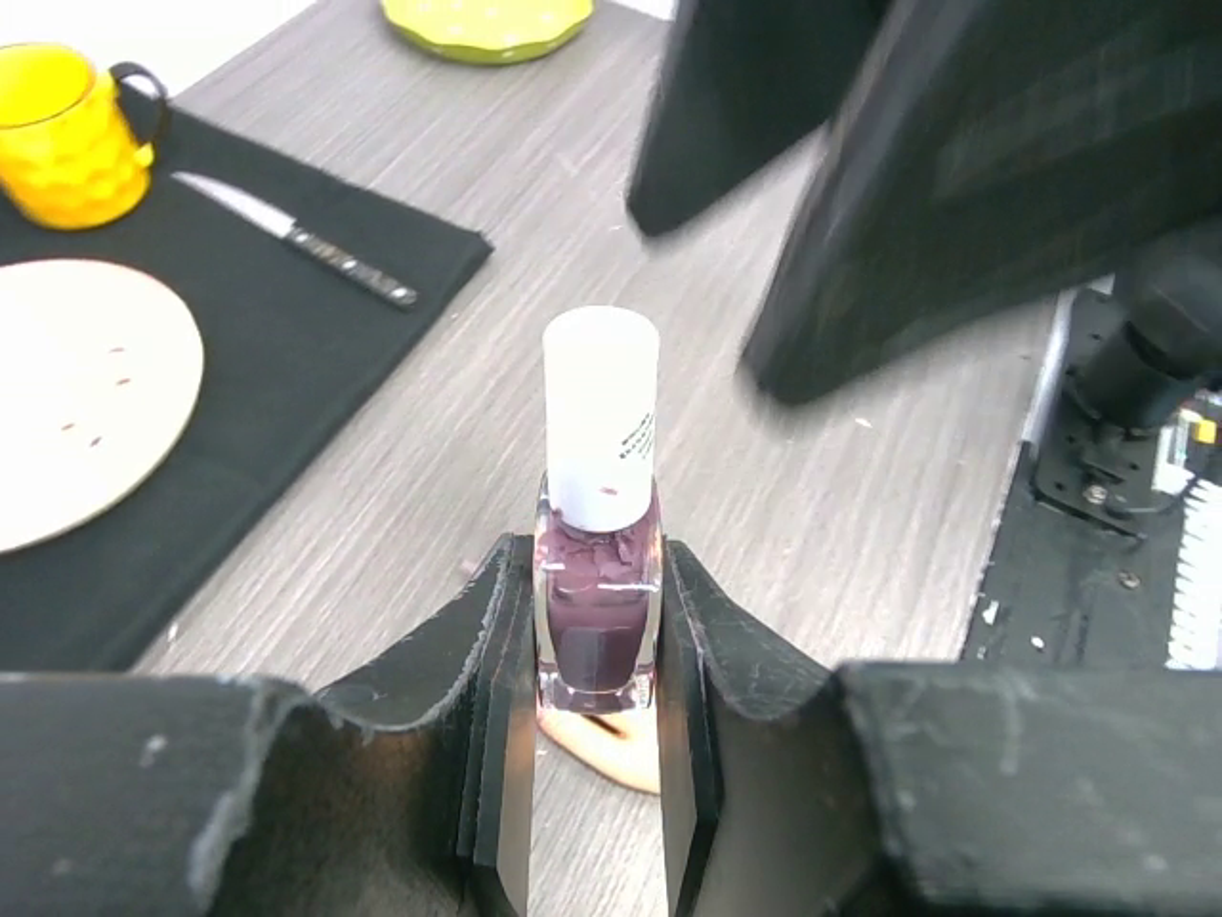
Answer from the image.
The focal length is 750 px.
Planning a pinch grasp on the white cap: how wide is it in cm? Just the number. 1.5
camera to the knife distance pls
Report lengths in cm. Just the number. 53.4
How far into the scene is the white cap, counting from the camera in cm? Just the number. 9.6
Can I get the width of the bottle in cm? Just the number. 1.9
